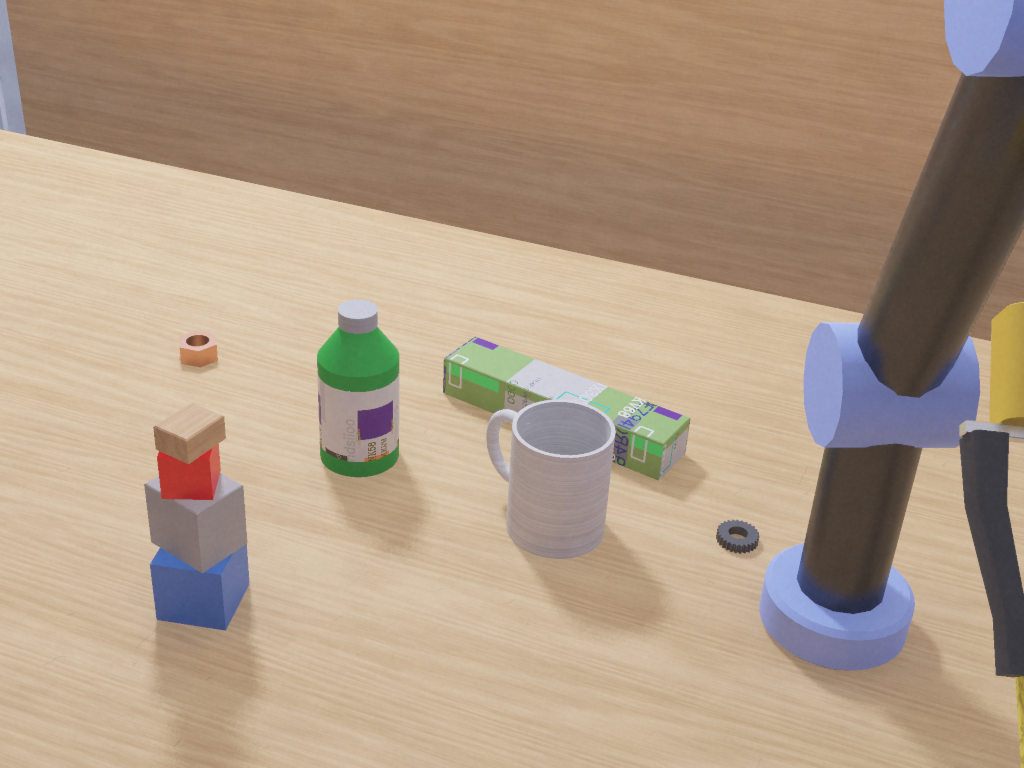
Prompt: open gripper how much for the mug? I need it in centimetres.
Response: Approx. 7.8 cm.

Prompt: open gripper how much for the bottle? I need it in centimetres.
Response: Approx. 6.1 cm.

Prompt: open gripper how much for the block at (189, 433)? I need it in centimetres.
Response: Approx. 4.2 cm.

